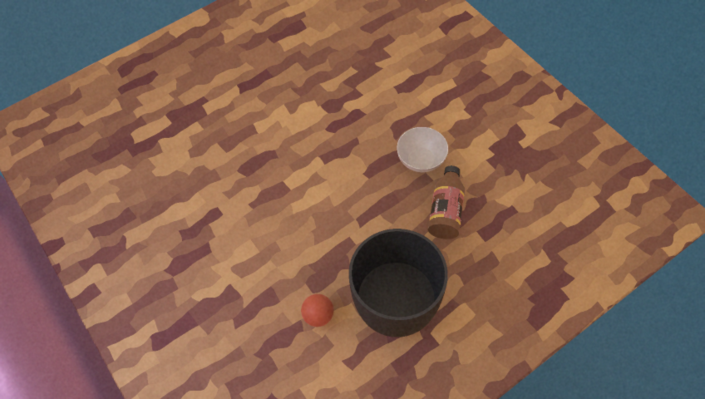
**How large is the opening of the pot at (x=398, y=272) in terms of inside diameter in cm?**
15.3 cm.

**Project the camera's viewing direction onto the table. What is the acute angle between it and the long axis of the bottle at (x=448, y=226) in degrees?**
14 deg.

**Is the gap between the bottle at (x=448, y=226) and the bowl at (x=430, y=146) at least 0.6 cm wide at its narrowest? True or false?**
True.

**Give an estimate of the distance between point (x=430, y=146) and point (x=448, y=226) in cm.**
21.1 cm.

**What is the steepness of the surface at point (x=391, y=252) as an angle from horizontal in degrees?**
84 deg.

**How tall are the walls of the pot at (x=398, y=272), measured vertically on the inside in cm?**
11.1 cm.

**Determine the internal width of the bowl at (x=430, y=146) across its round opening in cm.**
9.7 cm.

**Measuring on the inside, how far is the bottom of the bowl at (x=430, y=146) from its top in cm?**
3.8 cm.

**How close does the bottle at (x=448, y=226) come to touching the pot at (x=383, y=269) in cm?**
5.9 cm.

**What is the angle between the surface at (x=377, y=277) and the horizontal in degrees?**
0 deg.

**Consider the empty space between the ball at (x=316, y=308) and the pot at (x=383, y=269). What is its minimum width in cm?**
3.6 cm.

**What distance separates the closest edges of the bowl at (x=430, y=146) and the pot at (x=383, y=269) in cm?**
17.3 cm.

